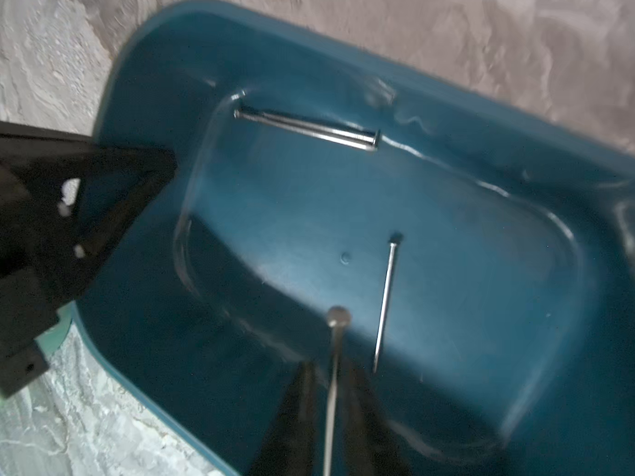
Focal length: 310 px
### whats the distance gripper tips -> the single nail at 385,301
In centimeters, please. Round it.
8 centimeters

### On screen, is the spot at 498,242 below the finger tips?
no

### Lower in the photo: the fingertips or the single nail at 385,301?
the fingertips

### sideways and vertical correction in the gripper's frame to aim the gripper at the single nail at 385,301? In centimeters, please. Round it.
3 centimeters right, then 3 centimeters down

